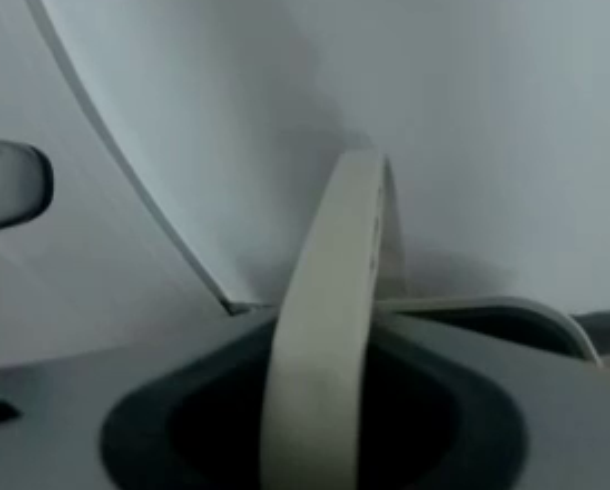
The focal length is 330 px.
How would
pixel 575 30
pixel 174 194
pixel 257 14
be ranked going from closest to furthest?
pixel 575 30
pixel 257 14
pixel 174 194

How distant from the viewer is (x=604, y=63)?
11.9cm

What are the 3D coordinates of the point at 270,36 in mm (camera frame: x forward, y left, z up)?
(162, 21, 115)

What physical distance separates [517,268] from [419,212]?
10.7 cm

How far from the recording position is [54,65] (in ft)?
0.671

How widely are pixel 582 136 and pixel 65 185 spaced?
1.224 ft

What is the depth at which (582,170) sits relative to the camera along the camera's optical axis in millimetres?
173

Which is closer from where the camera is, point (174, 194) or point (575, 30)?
point (575, 30)

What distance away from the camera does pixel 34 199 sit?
0.087m

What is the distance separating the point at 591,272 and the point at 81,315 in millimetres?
441

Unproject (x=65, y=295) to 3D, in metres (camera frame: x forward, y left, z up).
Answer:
(0.264, 0.202, -0.053)

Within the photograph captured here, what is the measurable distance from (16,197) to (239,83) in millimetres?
149

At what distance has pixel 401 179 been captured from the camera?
0.219m

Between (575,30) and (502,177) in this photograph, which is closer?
(575,30)

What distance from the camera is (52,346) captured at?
0.260m

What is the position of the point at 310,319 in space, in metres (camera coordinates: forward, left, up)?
(0.092, -0.001, -0.020)

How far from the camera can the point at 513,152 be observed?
7.01 inches

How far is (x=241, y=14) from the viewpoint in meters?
0.155

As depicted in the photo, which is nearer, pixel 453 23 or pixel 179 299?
pixel 453 23

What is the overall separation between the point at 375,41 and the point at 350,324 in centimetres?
14.0

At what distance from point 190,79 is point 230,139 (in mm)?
52

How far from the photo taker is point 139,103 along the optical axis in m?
0.230

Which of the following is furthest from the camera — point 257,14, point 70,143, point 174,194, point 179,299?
point 179,299
